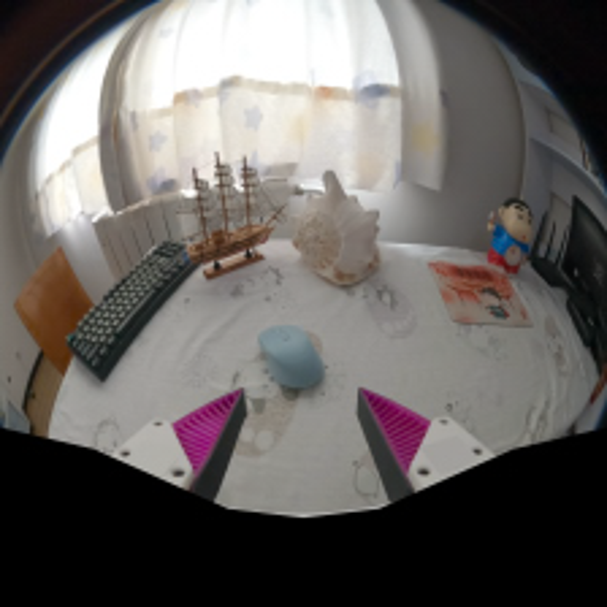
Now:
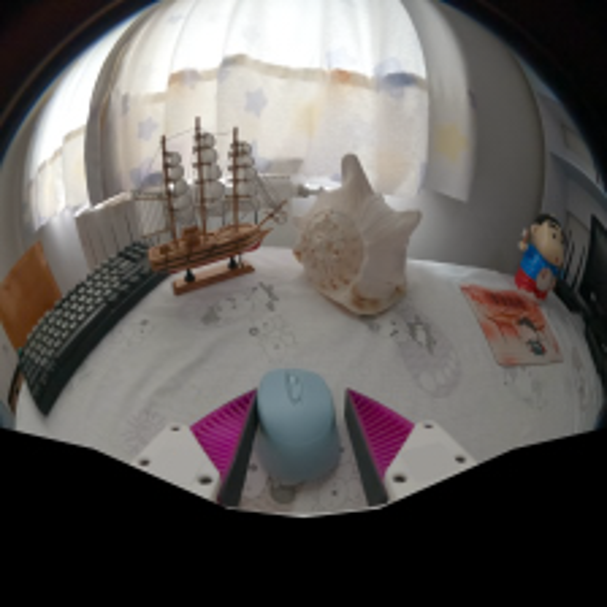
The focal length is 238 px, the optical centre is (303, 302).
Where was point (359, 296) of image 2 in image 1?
[339, 272]
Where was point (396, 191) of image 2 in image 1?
[374, 187]
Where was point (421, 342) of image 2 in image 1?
[386, 303]
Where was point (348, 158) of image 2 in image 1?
[328, 173]
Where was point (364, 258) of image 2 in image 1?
[341, 245]
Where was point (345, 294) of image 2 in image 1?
[329, 271]
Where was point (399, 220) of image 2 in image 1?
[364, 218]
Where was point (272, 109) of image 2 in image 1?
[268, 122]
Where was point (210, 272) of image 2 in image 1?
[231, 262]
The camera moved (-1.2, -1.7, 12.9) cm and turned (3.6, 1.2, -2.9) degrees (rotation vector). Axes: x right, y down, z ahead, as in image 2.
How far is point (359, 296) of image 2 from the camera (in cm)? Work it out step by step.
Same point in image 1: (339, 272)
Lens distortion: small
Without the rotation = (339, 272) rotated by (-3.6, -1.2, 2.9) degrees = (335, 289)
Shift in x = 335 - 359 = -24 px
Pixels from centre = 335 - 303 = 32 px
Depth = (focal length * move right - pixels from centre * move ahead) / shift = (238 * (-1.2) - 32 * 12.9) / (-24) = (-285.6 - 412.8) / (-24) = -698.4 / (-24) = 29.1 cm
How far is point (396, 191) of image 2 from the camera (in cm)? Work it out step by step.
Same point in image 1: (374, 187)
Lens distortion: too large to triangulate
Estimated depth ~ 44.7 cm
